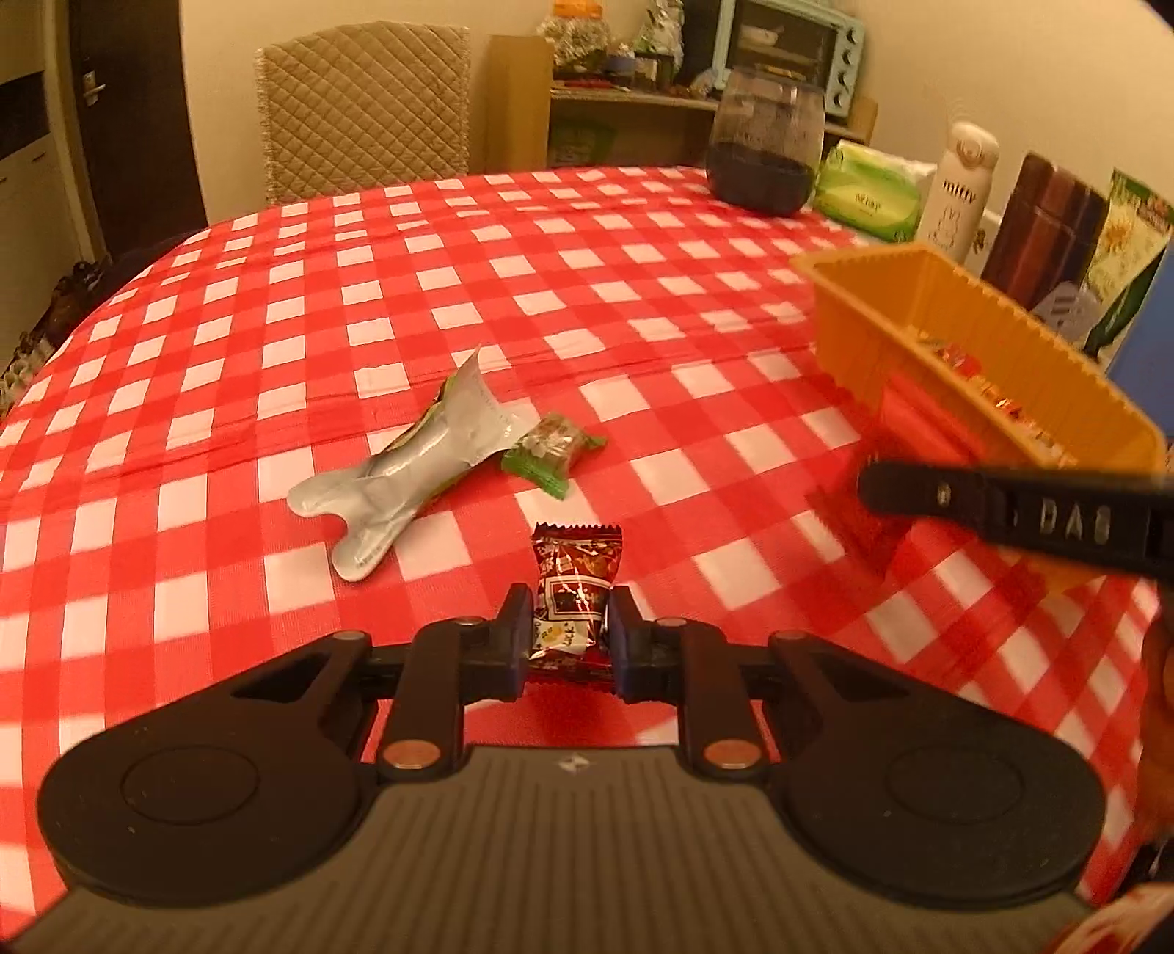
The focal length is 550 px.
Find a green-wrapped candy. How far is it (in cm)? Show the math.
Position in the image: (555, 452)
Endpoints: (529, 481), (573, 423)
Size in pixels = √((573 − 529)² + (481 − 423)²) = 73 px
Real size ≈ 3.2 cm
Distance = focal length × real size ÷ size in pixels = 550 × 3.2 ÷ 73 = 24.1 cm
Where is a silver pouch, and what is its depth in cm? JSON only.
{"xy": [419, 478], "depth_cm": 20.8}
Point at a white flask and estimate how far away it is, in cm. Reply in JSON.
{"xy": [958, 191], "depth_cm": 41.7}
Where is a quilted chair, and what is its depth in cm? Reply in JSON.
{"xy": [364, 111], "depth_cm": 85.0}
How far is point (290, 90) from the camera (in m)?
0.752
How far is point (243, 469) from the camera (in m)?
0.223
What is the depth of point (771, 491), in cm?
24.2
